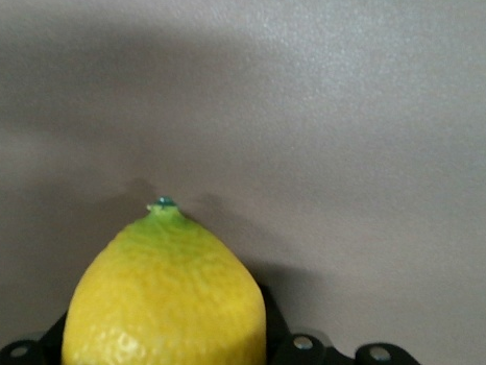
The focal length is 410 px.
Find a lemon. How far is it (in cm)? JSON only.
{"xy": [165, 326], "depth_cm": 9.7}
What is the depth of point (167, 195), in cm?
13.6
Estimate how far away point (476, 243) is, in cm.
14.1
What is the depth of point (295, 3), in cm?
12.2
